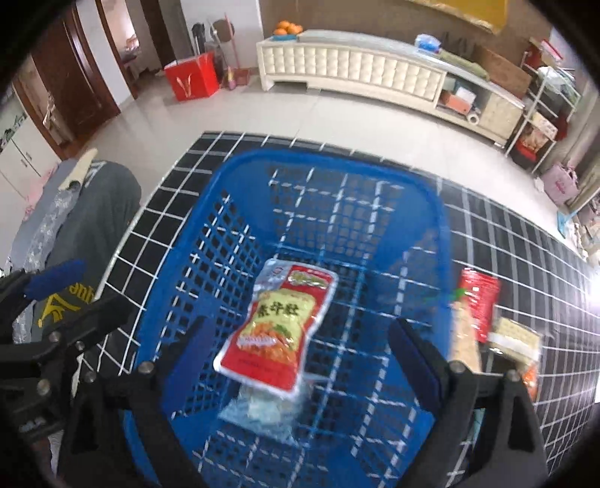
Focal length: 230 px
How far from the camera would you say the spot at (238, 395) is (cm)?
17.3 centimeters

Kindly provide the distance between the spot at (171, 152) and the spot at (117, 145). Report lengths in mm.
771 millimeters

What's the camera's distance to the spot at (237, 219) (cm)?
19.4 centimeters

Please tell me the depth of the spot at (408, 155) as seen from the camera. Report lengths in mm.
922 millimeters

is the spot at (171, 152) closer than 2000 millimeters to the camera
Yes

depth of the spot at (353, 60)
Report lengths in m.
0.909 meters

